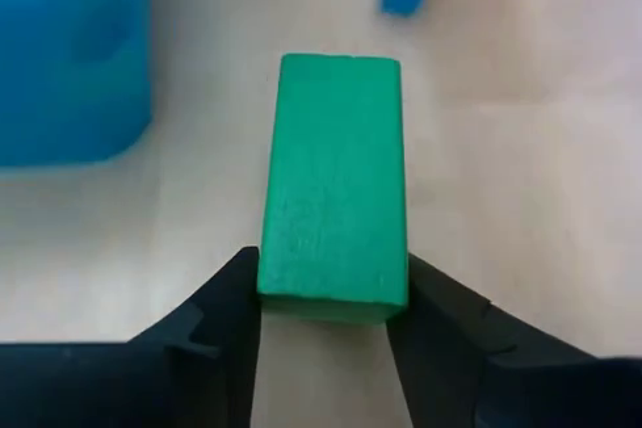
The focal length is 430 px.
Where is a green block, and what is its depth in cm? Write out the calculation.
Pixel: (334, 263)
Edges: (269, 185), (403, 192)
Apparent size = sqrt((403 - 269)**2 + (192 - 185)**2) = 134 px
Actual size ~ 2.7 cm
Distance = focal length * actual size / apparent size = 430 * 2.7 / 134 = 8.7 cm
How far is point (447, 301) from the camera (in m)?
0.075
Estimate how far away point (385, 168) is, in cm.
8.7
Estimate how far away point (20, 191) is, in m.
0.123
